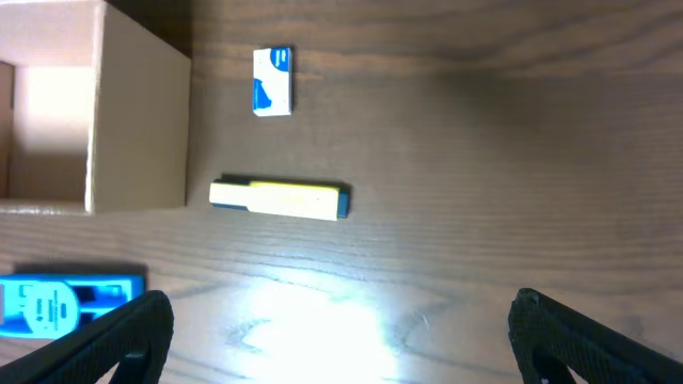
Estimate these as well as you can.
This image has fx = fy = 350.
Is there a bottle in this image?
nope
